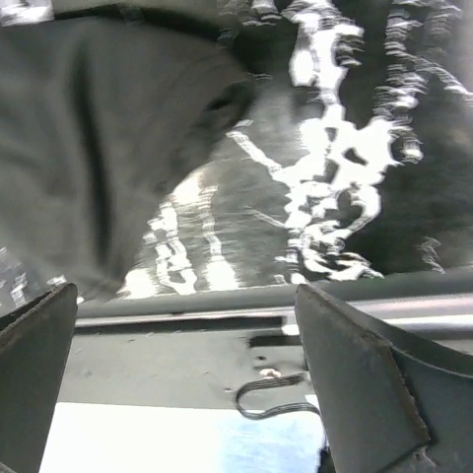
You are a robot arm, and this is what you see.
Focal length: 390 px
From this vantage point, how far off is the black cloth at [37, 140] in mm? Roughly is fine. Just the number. 243
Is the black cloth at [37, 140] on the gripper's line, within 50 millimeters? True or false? False.
